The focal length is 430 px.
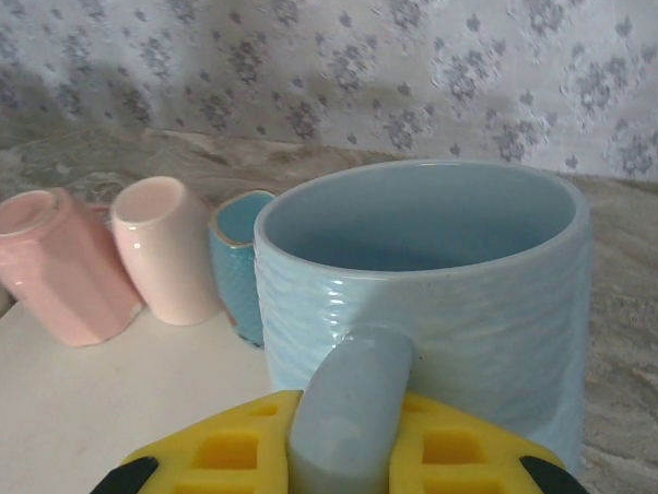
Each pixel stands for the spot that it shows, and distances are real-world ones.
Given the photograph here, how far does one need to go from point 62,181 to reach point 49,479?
0.36 metres

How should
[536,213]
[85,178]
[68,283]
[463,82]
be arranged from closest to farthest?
[536,213]
[68,283]
[463,82]
[85,178]

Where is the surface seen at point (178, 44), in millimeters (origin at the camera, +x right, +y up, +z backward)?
(-168, 226, -475)

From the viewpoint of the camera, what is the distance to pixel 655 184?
41.7 centimetres

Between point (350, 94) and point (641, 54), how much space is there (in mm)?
258

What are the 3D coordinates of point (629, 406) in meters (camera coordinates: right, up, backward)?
(0.199, -0.105, -0.278)

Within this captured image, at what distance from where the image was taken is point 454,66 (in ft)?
1.31

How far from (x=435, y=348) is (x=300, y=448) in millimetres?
36

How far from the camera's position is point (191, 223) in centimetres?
30.6

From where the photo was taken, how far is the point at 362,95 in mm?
451

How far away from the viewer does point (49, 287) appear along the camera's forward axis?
0.30 metres

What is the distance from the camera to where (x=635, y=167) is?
16.34 inches

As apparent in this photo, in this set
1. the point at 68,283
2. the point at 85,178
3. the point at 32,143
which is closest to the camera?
the point at 68,283

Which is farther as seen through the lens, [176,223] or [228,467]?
[176,223]

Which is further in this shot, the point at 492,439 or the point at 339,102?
the point at 339,102

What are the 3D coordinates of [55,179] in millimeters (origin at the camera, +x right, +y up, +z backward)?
(-333, 82, -517)

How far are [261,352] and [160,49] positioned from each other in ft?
1.23

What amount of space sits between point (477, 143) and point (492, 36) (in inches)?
4.28

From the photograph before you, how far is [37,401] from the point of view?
317mm

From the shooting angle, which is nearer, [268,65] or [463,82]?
[463,82]

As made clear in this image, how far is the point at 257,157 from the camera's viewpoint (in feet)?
1.67

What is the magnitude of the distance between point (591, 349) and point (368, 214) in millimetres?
247

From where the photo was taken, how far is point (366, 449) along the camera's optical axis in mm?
63
